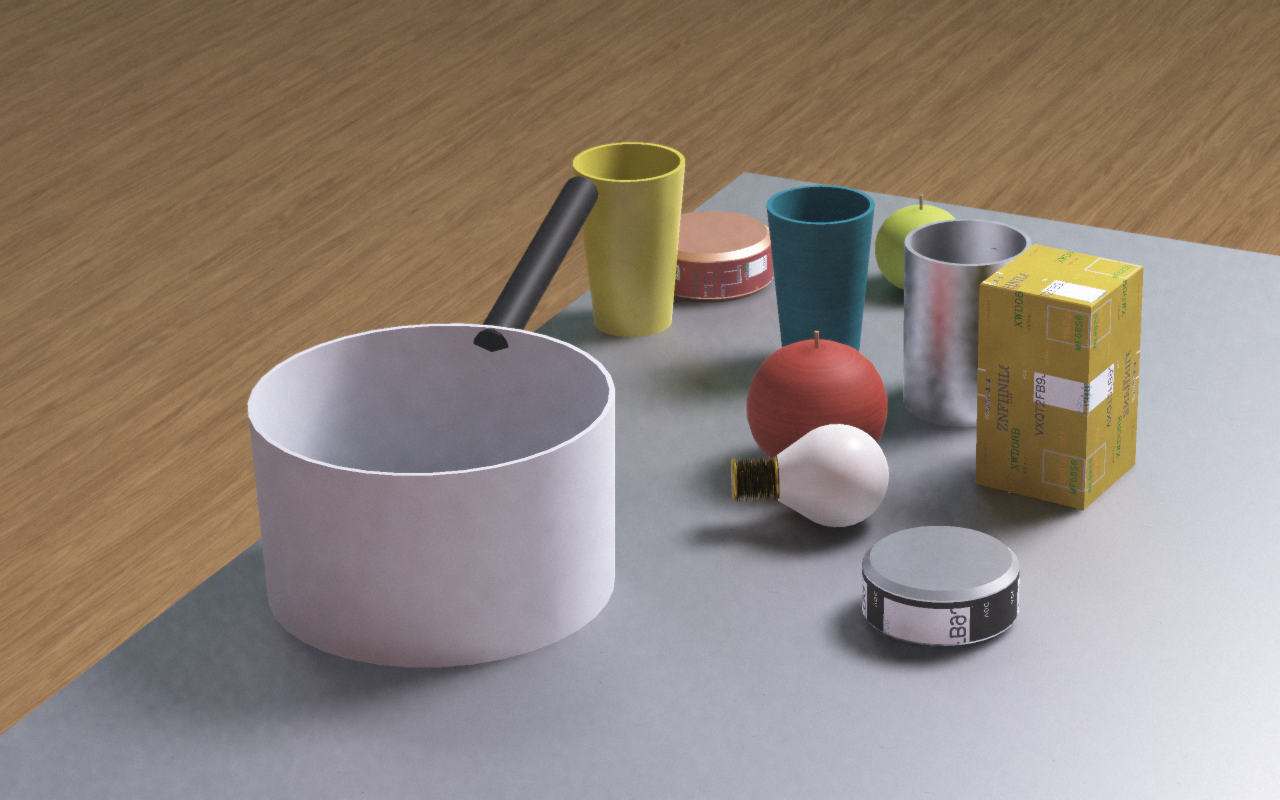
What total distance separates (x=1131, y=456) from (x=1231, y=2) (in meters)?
3.10

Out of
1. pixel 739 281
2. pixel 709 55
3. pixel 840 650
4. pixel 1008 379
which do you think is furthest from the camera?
pixel 709 55

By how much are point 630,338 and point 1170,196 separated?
219.4 centimetres

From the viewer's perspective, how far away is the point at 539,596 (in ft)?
5.98

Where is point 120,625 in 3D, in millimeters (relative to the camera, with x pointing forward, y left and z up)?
(3314, 504, -219)

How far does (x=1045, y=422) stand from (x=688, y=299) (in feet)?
1.22

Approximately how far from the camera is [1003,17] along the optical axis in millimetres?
4957

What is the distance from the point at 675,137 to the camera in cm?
452.9

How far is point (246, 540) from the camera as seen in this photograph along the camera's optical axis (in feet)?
11.40

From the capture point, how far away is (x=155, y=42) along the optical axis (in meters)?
4.94

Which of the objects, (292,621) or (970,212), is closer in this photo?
(292,621)

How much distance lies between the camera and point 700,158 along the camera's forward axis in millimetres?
4454

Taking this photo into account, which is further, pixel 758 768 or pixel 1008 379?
pixel 1008 379

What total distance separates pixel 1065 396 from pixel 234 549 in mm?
1650

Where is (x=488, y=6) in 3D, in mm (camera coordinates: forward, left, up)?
(5059, 224, 583)

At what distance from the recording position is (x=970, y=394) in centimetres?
207.0

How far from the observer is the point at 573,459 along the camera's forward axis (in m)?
1.81
